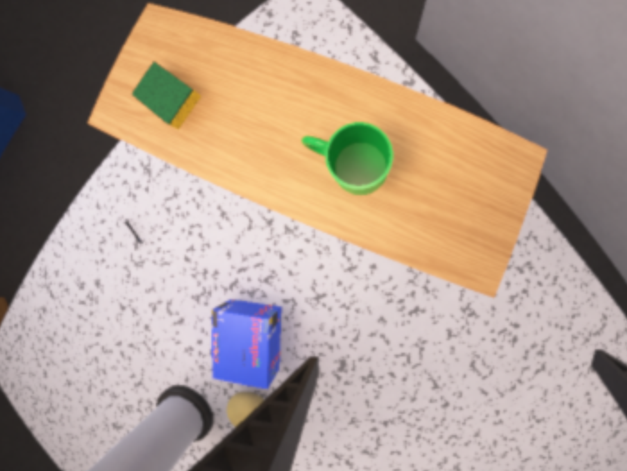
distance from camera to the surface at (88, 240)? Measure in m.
Approx. 0.531 meters
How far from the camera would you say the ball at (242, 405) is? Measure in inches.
Approx. 17.7 inches
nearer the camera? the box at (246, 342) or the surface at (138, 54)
The box at (246, 342)
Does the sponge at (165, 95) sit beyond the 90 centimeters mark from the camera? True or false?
False
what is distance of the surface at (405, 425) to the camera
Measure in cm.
Approx. 47.0 centimeters
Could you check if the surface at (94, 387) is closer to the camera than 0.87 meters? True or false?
True
